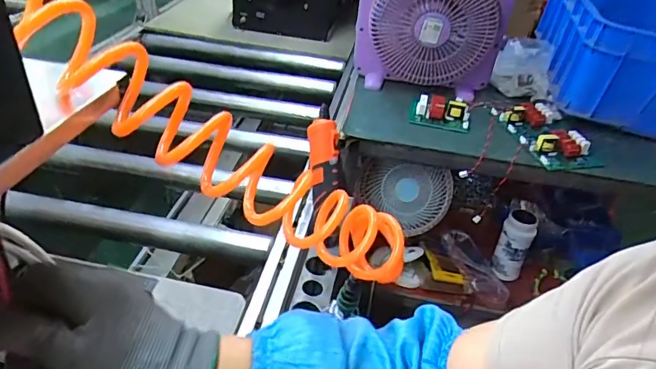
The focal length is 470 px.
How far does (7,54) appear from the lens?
0.26m

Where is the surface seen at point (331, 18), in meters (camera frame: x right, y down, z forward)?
(0.011, -0.453, 1.295)

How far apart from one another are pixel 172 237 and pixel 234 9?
79.6 cm

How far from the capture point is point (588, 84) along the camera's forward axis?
0.96 meters

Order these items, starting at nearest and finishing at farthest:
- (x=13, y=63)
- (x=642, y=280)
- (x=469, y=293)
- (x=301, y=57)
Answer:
(x=642, y=280)
(x=13, y=63)
(x=469, y=293)
(x=301, y=57)

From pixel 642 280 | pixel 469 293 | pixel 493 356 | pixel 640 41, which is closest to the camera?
pixel 642 280

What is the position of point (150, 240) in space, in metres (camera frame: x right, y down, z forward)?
(-0.269, 0.085, 0.718)

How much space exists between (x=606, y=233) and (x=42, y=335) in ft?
4.11

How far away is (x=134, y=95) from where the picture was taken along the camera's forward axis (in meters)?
0.35

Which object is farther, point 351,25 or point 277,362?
point 351,25

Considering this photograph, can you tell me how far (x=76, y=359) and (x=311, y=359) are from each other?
0.14 m

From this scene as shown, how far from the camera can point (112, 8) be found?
4.423 ft

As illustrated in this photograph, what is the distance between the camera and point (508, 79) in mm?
1076

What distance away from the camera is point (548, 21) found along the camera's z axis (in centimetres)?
129.3

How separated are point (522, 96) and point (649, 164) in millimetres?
282

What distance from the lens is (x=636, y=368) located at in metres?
0.21

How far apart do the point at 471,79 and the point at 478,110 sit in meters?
0.10

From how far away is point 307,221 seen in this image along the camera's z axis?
0.72 meters

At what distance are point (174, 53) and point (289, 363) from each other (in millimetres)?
1129

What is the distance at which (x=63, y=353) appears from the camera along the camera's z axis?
27.4cm

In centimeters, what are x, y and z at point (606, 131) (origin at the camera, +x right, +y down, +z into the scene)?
(54.3, -10.3, 92.2)

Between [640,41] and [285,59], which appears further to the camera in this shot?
[285,59]
